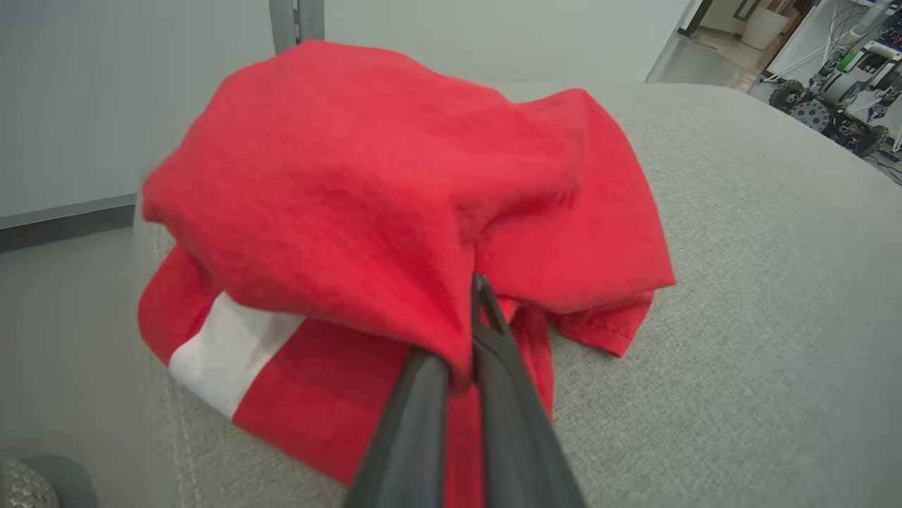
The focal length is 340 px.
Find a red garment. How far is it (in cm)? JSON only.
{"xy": [358, 182], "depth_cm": 9.5}
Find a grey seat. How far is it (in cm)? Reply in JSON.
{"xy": [740, 415], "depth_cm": 18.1}
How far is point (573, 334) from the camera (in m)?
0.190
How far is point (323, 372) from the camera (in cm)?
12.4
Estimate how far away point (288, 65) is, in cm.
14.1
